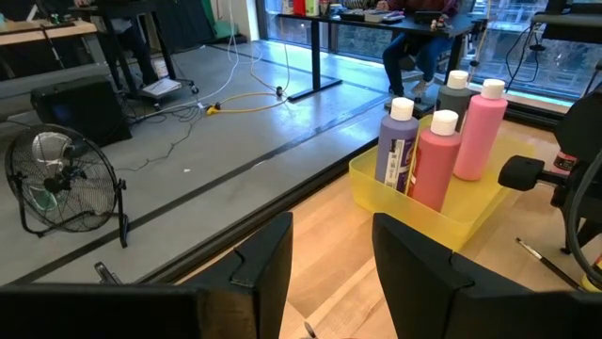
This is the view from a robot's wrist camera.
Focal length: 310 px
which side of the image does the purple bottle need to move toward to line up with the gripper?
Left.
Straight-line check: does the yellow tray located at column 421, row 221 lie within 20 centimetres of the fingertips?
No.
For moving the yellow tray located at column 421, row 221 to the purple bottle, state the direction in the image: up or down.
Up.
